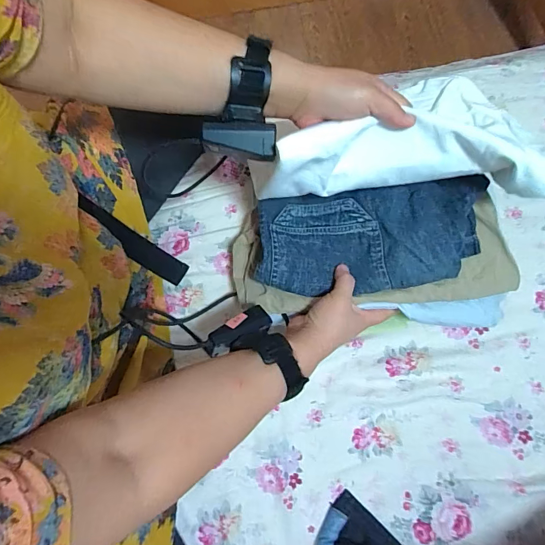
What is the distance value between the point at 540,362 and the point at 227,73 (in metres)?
0.511

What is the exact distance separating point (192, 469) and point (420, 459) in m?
0.329

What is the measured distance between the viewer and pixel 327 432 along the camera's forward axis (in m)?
0.500

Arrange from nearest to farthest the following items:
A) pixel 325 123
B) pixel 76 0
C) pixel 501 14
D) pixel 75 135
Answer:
pixel 76 0
pixel 325 123
pixel 75 135
pixel 501 14

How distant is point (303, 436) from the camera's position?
0.499m

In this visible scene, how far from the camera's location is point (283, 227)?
45.6 cm

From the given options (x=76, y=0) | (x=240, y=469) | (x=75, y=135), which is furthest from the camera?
(x=240, y=469)

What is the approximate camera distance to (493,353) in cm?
49.7

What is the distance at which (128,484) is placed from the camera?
25.5 cm

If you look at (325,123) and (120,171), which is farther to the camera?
(120,171)

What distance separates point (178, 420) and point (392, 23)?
112.3 centimetres

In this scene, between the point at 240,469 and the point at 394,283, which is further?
the point at 240,469

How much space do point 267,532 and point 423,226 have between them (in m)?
0.403

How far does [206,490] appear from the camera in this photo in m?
0.485

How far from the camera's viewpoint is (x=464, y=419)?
49.3 centimetres

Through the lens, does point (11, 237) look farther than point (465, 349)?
No

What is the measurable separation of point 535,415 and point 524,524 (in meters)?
0.123

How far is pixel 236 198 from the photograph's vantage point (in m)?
0.549

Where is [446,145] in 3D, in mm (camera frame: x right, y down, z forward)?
(170, -125, 363)

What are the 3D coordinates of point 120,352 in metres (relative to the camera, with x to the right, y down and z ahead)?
(-0.181, 0.093, 0.462)

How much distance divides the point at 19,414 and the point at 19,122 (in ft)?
0.638

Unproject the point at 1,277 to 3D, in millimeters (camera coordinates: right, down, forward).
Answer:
(-174, 2, 245)

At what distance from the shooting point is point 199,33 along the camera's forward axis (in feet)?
0.985
